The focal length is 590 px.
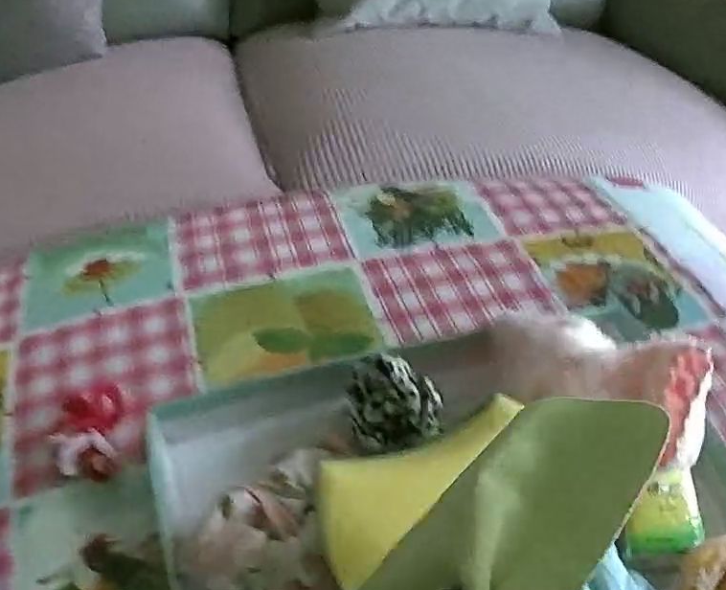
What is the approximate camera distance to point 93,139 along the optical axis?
1.847ft

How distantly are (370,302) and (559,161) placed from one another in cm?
30.9

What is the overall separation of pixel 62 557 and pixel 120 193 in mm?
332

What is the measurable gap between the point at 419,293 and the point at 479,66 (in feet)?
1.532

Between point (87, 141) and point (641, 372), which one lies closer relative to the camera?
point (641, 372)

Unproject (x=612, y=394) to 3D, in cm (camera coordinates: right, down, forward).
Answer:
(11.1, 4.1, 24.2)

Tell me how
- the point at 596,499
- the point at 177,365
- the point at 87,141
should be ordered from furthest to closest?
the point at 87,141
the point at 177,365
the point at 596,499

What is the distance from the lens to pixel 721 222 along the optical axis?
66.7cm

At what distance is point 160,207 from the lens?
1.587ft

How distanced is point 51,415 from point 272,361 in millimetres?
139

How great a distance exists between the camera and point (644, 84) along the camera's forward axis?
78.6cm

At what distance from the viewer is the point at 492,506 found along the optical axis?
0.109m

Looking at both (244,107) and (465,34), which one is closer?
(244,107)

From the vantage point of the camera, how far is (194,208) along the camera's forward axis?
1.601ft

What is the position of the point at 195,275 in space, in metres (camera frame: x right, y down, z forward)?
(-0.115, -0.018, 0.398)

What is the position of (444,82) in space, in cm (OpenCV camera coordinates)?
(8.7, -26.1, 67.8)

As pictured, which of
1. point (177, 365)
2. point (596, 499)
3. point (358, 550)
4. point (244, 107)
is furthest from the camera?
point (244, 107)

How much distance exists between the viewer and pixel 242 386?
0.295 meters

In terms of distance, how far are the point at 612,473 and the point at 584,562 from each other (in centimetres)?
2.4

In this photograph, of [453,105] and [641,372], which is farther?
[453,105]

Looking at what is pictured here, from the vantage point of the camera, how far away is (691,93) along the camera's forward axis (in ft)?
2.641

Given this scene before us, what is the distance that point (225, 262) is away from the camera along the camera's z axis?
40.8 cm

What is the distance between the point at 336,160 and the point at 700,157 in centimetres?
46.3
